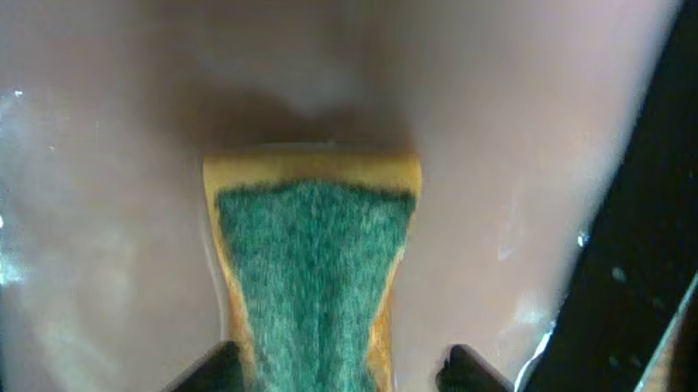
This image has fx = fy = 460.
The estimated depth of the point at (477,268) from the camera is 14.7 cm.
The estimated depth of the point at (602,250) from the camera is 14.6 cm.
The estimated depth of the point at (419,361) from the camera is 15.8 cm.
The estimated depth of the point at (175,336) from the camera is 13.9 cm.
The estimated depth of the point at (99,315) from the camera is 13.3 cm.
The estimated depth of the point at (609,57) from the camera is 12.9 cm.
